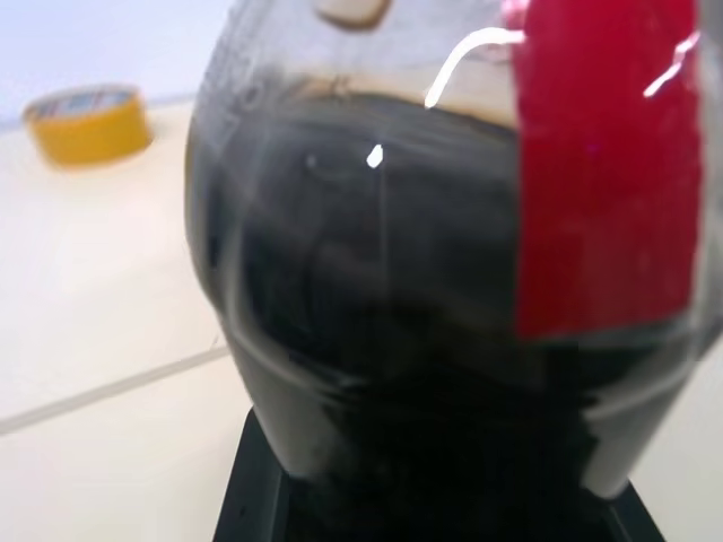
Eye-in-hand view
| depth reading for pixel (498, 438) (m) | 0.09 |
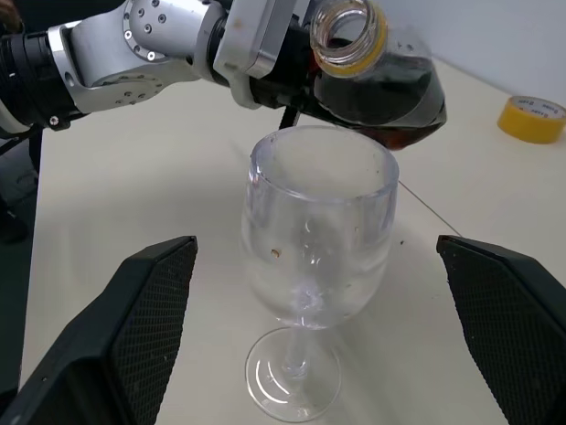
| depth reading for pixel (539, 102) (m) | 0.56 |
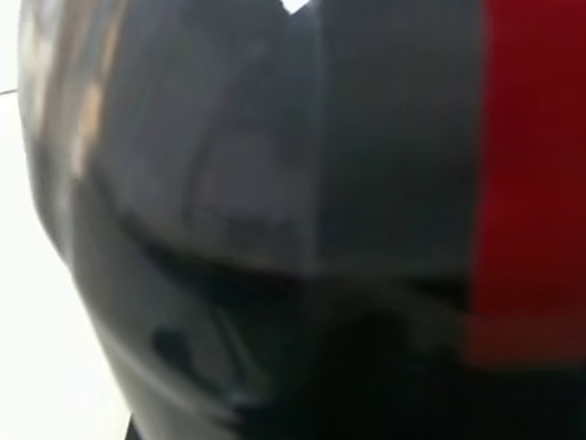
| depth reading for pixel (104, 345) (m) | 0.17 |
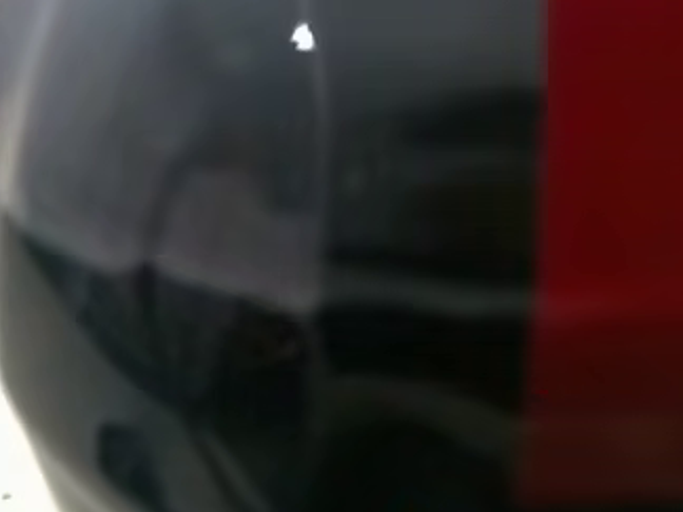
| depth reading for pixel (110, 190) (m) | 0.10 |
